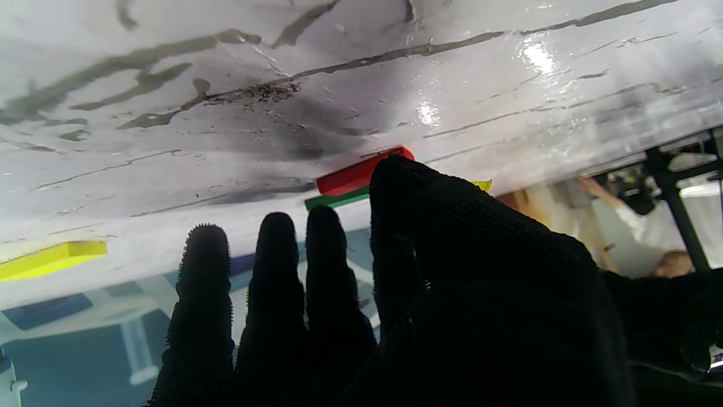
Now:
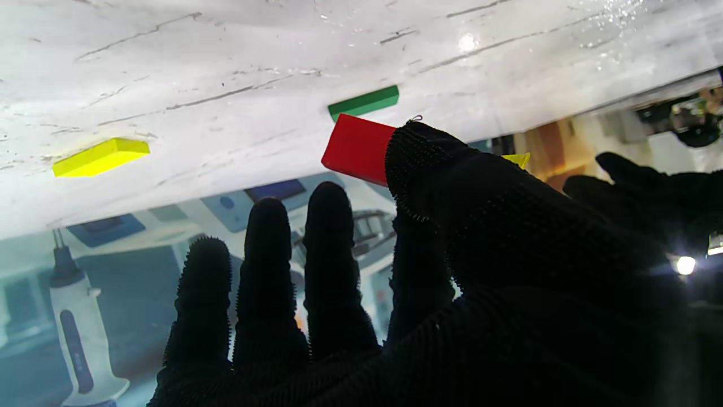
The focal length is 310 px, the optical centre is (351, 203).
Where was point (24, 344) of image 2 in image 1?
out of view
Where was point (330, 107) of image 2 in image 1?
[306, 201]
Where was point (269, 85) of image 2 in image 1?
[246, 192]
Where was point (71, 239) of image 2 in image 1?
[3, 322]
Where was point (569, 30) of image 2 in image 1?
[528, 138]
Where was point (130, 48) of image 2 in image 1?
[96, 178]
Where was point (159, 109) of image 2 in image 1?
[123, 217]
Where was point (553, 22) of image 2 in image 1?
[515, 135]
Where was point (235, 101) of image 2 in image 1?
[208, 205]
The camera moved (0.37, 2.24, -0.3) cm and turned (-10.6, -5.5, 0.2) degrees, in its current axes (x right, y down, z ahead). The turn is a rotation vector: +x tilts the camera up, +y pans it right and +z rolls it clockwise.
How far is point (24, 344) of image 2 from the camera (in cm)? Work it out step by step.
Same point in image 1: out of view, so can't triangulate
Depth by eye ≈ 40.7 cm
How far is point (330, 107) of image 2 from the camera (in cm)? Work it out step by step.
Same point in image 1: (306, 201)
Lens distortion: small
Without the rotation = (306, 201) rotated by (10.6, 5.5, -0.2) degrees = (335, 143)
Disparity in y = 143 − 107 = 36 px
Pixels from centre = 143 − 203 = -60 px
Depth = (focal length × move down − pixels from centre × move ahead) ÷ disparity = (310 × 2.24 − (-60) × (-0.3)) ÷ 36 = (694.4 − 18) ÷ 36 = 676.4 ÷ 36 = 18.8 cm
